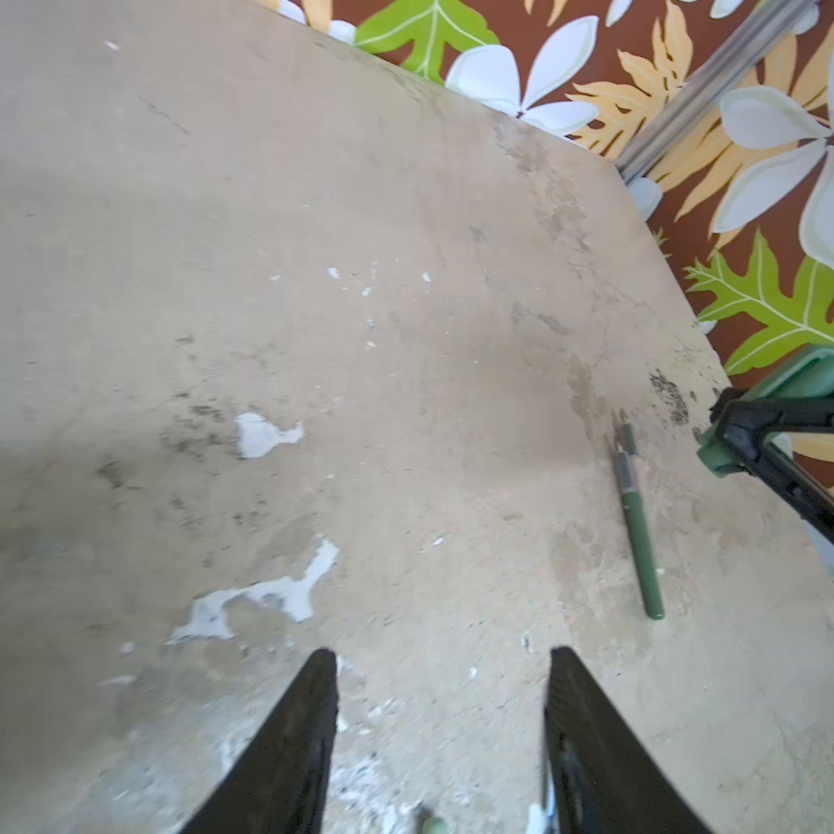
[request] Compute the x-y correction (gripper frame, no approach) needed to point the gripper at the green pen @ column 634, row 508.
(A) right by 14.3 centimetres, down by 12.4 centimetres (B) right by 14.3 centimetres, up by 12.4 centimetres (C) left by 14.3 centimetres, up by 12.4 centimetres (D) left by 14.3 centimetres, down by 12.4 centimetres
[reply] (A) right by 14.3 centimetres, down by 12.4 centimetres
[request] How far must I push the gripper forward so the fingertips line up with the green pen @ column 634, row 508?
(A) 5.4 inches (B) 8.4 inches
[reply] (B) 8.4 inches
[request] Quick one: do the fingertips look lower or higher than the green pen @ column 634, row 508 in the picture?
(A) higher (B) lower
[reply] (B) lower
